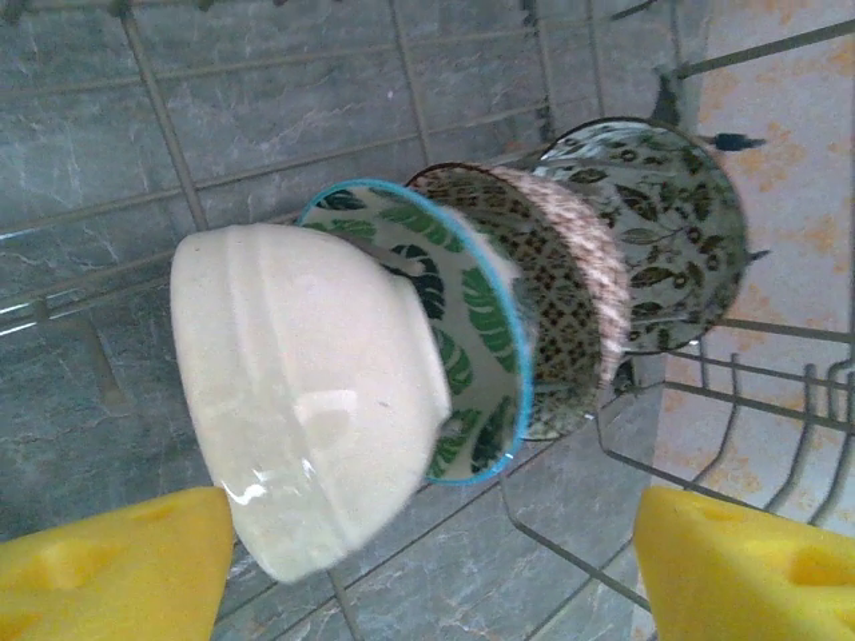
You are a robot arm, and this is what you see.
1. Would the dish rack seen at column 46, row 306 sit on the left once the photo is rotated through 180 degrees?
No.
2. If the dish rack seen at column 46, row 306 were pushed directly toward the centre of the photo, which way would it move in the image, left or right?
Right.
